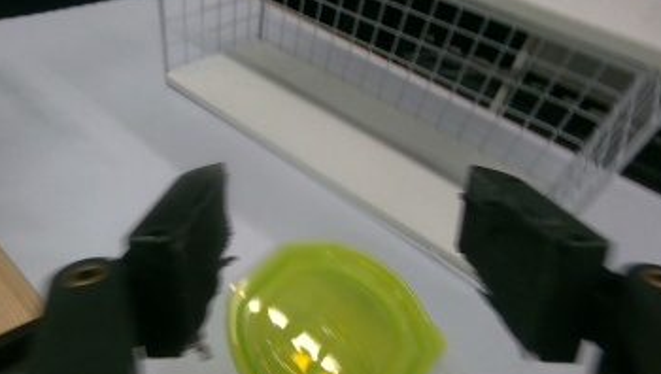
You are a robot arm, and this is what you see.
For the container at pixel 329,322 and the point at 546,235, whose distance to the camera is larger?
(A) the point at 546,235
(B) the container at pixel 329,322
B
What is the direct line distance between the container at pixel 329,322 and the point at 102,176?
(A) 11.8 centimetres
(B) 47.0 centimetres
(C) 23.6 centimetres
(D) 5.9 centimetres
C
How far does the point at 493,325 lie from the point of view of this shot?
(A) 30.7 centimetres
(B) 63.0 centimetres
A
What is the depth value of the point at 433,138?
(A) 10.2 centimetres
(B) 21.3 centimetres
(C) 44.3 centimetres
C
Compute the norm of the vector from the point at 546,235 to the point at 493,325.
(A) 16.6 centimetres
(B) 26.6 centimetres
B
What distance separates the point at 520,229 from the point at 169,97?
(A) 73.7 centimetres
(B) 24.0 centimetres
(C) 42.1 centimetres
C
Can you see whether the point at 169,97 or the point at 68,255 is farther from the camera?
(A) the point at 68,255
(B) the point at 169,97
B
